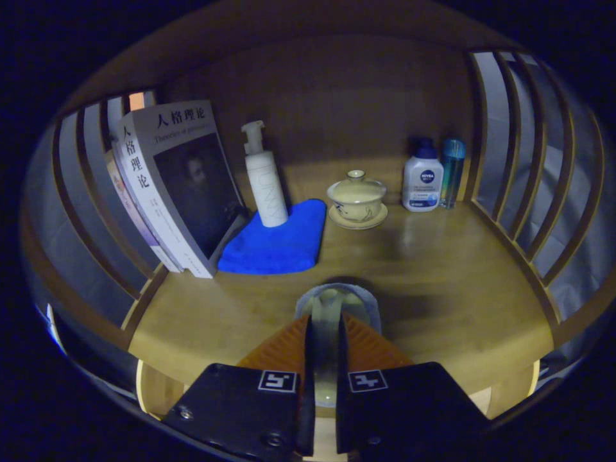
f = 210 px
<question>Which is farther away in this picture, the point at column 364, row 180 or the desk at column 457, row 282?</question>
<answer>the point at column 364, row 180</answer>
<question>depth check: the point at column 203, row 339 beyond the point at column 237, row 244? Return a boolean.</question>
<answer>false</answer>
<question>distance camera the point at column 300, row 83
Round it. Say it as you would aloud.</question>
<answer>nine inches</answer>
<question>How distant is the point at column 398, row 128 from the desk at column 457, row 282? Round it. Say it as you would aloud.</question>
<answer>ten inches</answer>
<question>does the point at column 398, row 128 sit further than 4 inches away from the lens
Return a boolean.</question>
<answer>true</answer>
